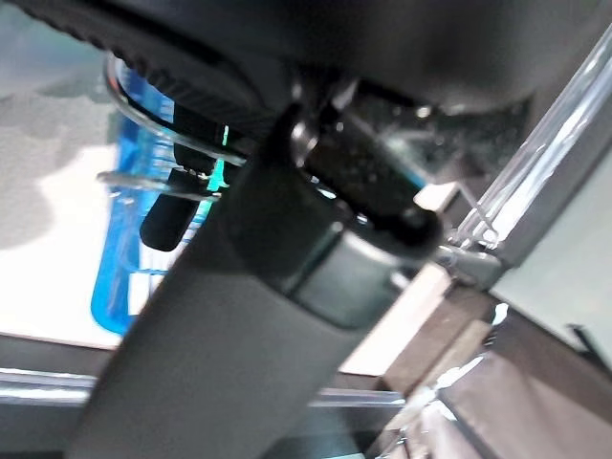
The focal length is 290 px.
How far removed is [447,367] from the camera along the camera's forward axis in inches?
46.52

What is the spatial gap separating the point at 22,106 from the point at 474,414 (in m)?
1.593

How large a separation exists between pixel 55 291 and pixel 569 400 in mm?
1538

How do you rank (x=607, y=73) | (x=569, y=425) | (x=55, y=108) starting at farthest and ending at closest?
(x=569, y=425) → (x=607, y=73) → (x=55, y=108)

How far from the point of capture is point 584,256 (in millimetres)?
864

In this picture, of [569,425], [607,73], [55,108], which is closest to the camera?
[55,108]

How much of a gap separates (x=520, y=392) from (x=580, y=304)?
47.4 centimetres

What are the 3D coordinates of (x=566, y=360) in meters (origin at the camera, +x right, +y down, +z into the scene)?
(0.935, 0.410, 1.026)

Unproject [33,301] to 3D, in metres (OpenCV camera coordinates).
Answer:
(-0.522, 0.107, 0.551)

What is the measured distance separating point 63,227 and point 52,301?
16.5 cm

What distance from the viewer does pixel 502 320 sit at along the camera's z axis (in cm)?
118.6

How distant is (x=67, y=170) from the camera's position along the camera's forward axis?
0.480 meters

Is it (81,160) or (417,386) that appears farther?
(417,386)

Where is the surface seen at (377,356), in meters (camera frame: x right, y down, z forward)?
(0.296, 0.465, 1.218)

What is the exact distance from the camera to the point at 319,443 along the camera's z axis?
1027 millimetres

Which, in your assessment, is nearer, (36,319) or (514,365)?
(36,319)

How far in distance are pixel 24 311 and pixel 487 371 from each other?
4.939ft

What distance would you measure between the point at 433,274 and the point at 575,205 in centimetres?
48.7

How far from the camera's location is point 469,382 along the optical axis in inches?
48.35

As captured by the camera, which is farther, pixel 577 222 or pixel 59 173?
pixel 577 222

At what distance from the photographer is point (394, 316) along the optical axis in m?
1.130

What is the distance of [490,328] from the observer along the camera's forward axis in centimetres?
117.5

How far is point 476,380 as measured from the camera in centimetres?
121.9
